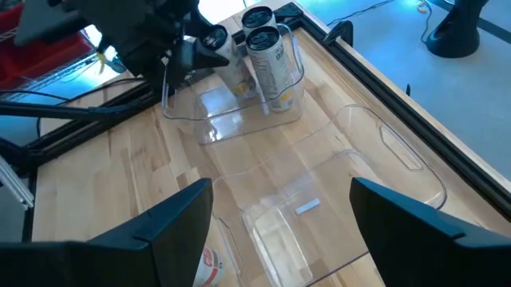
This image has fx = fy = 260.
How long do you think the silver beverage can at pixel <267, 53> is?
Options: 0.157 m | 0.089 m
0.157 m
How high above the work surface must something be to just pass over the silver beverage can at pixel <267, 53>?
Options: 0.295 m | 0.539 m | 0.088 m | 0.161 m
0.161 m
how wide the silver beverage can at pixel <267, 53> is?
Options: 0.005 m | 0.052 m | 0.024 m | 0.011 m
0.052 m
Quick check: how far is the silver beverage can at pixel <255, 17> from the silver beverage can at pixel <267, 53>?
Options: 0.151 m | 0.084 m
0.084 m
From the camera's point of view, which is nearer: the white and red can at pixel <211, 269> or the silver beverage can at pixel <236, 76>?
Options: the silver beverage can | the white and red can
the white and red can
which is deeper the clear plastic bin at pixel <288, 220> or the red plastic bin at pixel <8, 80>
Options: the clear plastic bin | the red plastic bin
the red plastic bin
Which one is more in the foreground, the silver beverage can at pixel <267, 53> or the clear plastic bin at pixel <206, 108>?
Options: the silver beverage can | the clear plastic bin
the silver beverage can
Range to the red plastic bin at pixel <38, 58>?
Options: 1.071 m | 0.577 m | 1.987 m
1.987 m
